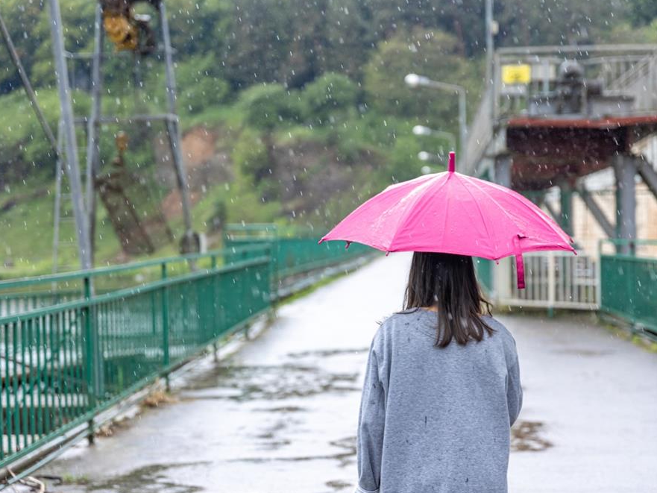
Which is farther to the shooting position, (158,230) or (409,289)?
(158,230)

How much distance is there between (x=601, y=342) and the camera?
13.8 meters

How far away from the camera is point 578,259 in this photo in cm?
1728

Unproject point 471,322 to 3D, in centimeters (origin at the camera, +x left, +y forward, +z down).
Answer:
(-42, 307, 22)

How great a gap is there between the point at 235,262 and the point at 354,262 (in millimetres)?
30216

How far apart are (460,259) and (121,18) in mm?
13003

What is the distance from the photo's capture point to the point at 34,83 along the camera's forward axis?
853 inches

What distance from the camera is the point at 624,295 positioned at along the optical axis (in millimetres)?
14680

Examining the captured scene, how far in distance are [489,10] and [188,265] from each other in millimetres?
20878

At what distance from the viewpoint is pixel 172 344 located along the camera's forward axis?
34.4 ft

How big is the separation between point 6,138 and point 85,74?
2963 cm

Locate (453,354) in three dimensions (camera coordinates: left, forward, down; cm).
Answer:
(-37, 304, 32)

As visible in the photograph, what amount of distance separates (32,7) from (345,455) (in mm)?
7549

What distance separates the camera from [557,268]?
17262 mm

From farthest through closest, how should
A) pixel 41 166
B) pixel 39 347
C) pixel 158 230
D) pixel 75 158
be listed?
pixel 158 230 > pixel 41 166 > pixel 75 158 > pixel 39 347

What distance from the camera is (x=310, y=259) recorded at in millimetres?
29473

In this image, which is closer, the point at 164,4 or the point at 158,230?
the point at 164,4

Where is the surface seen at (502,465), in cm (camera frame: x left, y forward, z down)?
(-51, 306, 65)

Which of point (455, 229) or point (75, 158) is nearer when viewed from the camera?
point (455, 229)

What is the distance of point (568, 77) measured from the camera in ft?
58.8

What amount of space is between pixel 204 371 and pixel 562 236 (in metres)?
9.01

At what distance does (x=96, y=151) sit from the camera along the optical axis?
15716mm

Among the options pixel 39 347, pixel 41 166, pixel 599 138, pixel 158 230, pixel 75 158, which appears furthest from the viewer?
pixel 158 230
